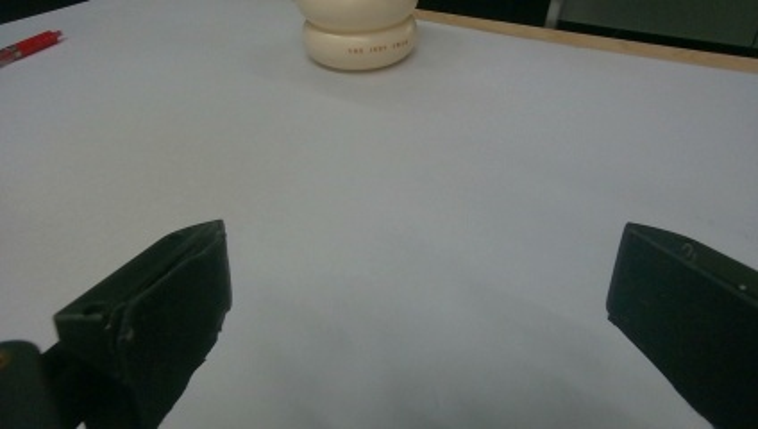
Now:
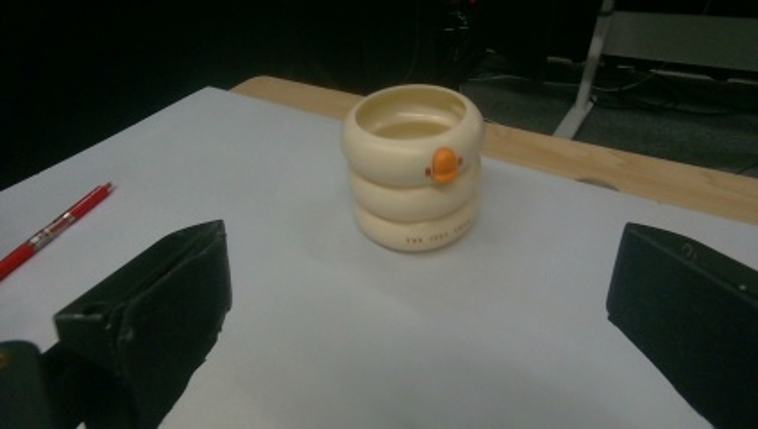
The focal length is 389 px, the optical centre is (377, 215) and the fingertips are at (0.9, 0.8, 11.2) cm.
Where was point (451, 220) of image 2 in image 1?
[390, 34]
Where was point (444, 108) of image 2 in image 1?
out of view
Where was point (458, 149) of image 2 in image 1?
out of view
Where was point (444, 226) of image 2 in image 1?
[383, 39]
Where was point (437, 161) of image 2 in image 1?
out of view
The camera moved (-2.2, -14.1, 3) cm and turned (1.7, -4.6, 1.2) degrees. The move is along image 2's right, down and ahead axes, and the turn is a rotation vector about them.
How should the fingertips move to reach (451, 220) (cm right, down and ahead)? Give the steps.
Match in image 1: (390, 34)
Lens distortion: small
Corrected for the turn = (390, 34) rotated by (-1.7, 4.6, -1.2) degrees = (417, 46)
Disparity in y = 46 - 220 = -174 px
Pixels from centre = 46 - 215 = -169 px
Depth = (focal length * move down - pixels from centre * move ahead) / disparity = (389 * (-14.1) - (-169) * 3) / (-174) = (-5484.9 - (-507)) / (-174) = -4977.9 / (-174) = 28.6 cm
Right of the camera = (x - centre x) * depth / focal length = (451 - 377) * 28.6 / 389 = 5.4 cm
Down from the camera = (y - centre y) * depth / focal length = (220 - 215) * 28.6 / 389 = 0.4 cm
From the fingertips = (right, down, depth) - fingertips = (5.4, 0.4, 28.6) - (0.9, 0.8, 11.2) = (4.5, -0.4, 17.4) cm
Between the fingers? no
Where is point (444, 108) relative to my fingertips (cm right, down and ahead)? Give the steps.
Match in image 1: out of view, so can't triangulate
Depth ≈ 29.6 cm
Right of the camera = (x - centre x) * depth / focal length = (444 - 377) * 29.6 / 389 = 5.1 cm
Down from the camera = (y - centre y) * depth / focal length = (108 - 215) * 29.6 / 389 = -8.1 cm
From the fingertips = (right, down, depth) - fingertips = (5.1, -8.1, 29.6) - (0.9, 0.8, 11.2) = (4.2, -8.9, 18.4) cm
Between the fingers? no
